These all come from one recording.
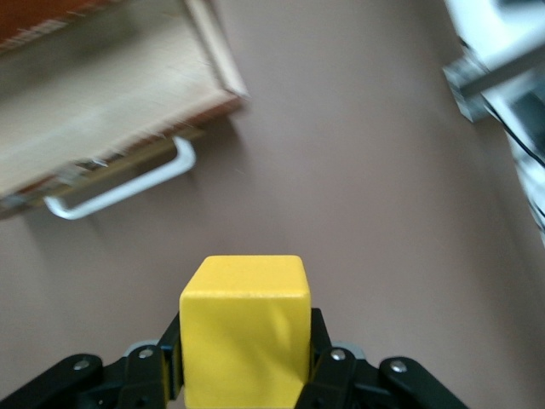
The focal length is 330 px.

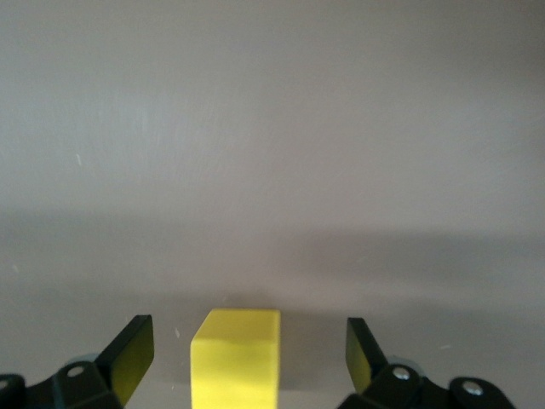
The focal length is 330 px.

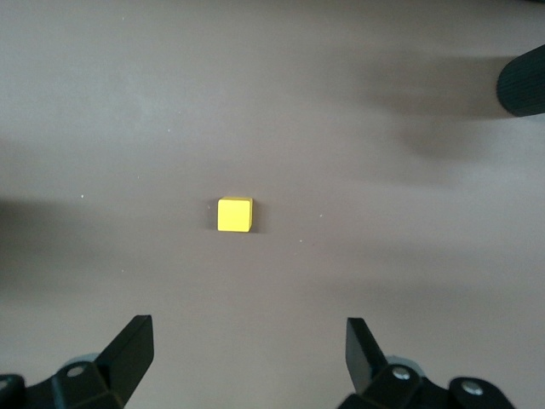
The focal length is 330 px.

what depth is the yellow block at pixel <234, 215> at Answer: 509 mm
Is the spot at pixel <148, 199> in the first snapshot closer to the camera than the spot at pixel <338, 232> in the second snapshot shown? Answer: No
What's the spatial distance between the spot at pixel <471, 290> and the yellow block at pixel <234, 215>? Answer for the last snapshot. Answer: 435 mm
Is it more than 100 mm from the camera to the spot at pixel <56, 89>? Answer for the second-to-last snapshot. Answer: Yes
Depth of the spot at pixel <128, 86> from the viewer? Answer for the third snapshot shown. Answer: 539 mm
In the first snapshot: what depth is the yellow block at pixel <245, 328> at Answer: 128 mm
